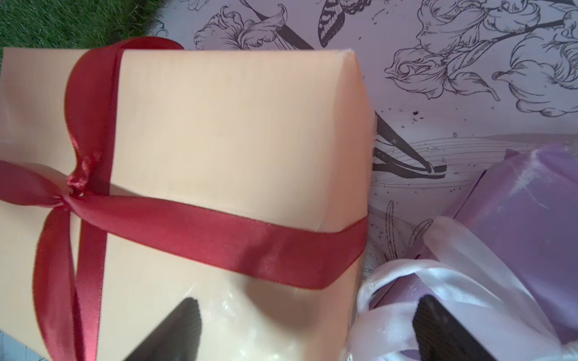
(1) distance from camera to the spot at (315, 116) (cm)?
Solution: 10.3 cm
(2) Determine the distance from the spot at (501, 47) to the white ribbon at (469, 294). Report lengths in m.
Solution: 0.173 m
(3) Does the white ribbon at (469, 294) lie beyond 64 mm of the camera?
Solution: yes
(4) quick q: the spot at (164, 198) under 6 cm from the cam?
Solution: no
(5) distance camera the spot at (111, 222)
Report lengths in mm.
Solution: 137 mm
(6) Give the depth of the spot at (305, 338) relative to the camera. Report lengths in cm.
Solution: 11.0 cm
